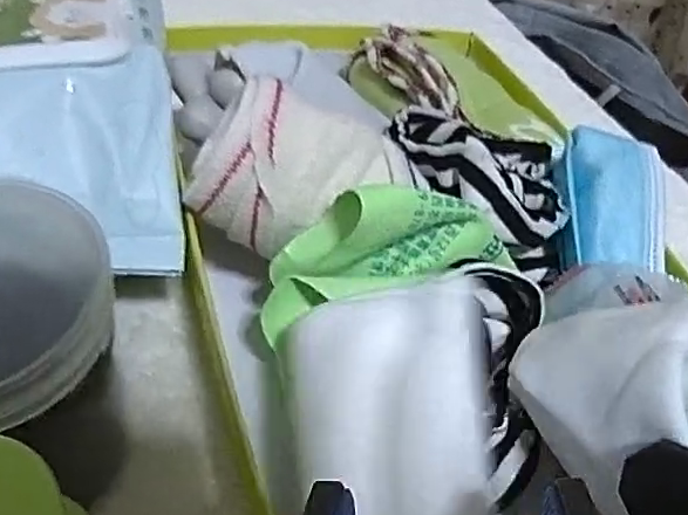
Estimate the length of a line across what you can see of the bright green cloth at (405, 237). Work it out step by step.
Real span ≈ 5.8 cm
Endpoints: (272, 282), (480, 213)
Span in the image = √((480 - 272)² + (282 - 213)²) = 219 px
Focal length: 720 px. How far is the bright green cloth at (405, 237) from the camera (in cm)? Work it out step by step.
Depth = focal length · real span / span in the image = 720 · 5.8 / 219 = 19.1 cm
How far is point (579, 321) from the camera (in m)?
0.160
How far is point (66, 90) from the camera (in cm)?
17.8
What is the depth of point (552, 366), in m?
0.157
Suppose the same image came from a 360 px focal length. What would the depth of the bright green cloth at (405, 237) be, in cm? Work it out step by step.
Depth = focal length · real span / span in the image = 360 · 5.8 / 219 = 9.5 cm
